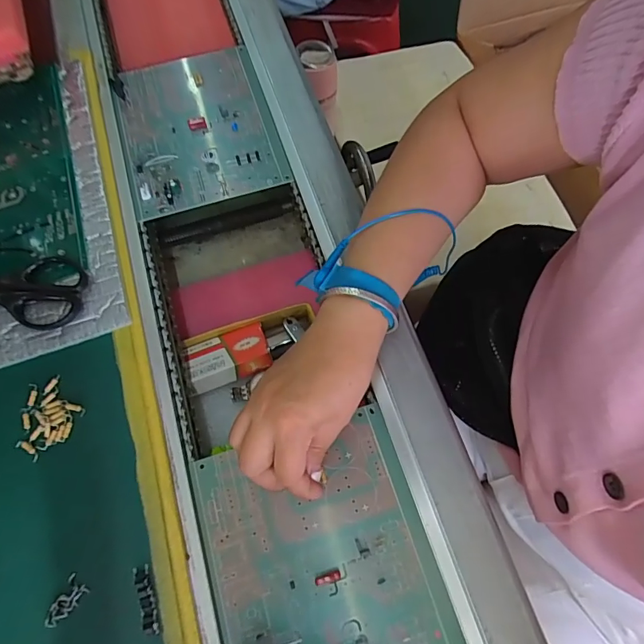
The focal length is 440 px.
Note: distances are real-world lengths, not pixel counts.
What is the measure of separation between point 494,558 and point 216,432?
24.2cm

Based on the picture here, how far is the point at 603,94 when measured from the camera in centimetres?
22.7

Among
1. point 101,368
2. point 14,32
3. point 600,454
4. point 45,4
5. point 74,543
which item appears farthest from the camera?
point 45,4

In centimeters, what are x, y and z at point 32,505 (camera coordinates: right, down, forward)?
(-19.9, 12.6, 30.0)

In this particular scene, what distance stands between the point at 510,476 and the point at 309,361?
0.781 feet

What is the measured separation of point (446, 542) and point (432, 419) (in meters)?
0.080

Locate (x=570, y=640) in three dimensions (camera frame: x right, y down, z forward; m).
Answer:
(0.226, 0.290, 0.397)

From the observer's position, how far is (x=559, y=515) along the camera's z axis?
315 millimetres

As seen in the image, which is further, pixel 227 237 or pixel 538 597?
pixel 227 237

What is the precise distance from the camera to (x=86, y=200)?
1.250ft

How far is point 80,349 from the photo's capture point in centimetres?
33.6

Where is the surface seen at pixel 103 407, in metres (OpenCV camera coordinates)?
(-0.161, 0.063, 0.323)

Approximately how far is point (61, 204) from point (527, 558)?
1.739ft

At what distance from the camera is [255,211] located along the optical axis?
1.562 feet

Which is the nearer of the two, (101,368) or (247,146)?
(101,368)

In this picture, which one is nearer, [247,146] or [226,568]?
[226,568]

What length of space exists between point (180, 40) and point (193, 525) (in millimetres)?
599

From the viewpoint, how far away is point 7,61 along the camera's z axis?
386 mm

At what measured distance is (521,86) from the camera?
286mm

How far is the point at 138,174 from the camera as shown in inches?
16.03

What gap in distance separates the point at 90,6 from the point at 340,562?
2.020ft

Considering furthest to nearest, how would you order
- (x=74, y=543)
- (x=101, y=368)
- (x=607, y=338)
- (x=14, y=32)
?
(x=14, y=32) > (x=101, y=368) > (x=74, y=543) > (x=607, y=338)

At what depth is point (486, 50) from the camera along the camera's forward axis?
1.063 m
